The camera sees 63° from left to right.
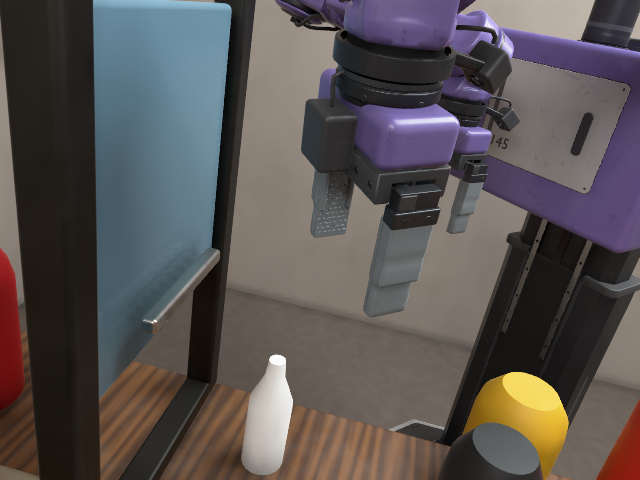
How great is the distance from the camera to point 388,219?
302mm

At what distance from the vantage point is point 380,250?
31.8 centimetres

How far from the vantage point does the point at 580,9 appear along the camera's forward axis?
162.6cm

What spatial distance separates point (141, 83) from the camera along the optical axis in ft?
1.05

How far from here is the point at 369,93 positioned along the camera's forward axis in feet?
0.94

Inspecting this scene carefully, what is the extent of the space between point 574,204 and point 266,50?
139.5cm

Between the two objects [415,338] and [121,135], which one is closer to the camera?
[121,135]

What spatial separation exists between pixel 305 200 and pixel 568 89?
139.0 cm

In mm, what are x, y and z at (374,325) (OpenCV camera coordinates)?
(228, 357, 2197)

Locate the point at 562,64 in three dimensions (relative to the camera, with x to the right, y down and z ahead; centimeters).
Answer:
(33.2, -24.0, 72.0)

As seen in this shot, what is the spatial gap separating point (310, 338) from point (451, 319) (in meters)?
0.58

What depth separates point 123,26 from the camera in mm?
288

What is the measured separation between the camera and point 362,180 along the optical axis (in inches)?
12.10

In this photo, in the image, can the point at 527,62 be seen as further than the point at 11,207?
No

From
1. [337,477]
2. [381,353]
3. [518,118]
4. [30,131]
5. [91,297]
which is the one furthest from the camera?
[381,353]

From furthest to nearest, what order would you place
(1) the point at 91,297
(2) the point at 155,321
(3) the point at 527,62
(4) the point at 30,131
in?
1. (3) the point at 527,62
2. (2) the point at 155,321
3. (1) the point at 91,297
4. (4) the point at 30,131

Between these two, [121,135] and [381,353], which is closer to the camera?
[121,135]

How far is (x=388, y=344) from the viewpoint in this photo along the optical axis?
2.09 metres

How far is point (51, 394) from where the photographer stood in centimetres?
31.2

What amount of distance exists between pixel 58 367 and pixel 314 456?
0.34 metres

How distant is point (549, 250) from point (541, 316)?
0.421 feet

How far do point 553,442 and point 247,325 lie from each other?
5.363ft

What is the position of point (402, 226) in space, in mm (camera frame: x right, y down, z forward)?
(47, -8, 302)
